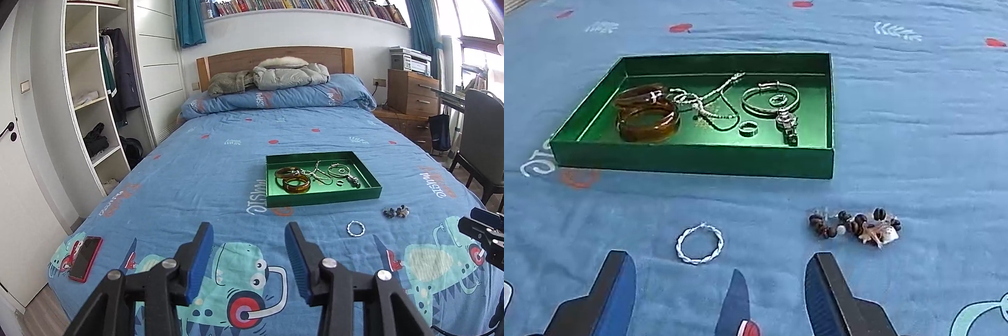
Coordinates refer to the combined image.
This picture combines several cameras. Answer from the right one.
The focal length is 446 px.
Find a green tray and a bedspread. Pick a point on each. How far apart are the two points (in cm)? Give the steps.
Green tray: at (781, 164), depth ~ 41.4 cm
Bedspread: at (961, 86), depth ~ 53.4 cm
Gap in the image plane ~ 28.5 cm
Depth gap = 53.4 - 41.4 = 12.0 cm
Distance = sqrt(gap in the image plane**2 + depth gap**2) = sqrt(28.5**2 + 12.0**2) = 30.9 cm
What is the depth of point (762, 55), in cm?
58.8
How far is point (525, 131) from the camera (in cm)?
55.8
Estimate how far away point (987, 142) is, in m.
0.429
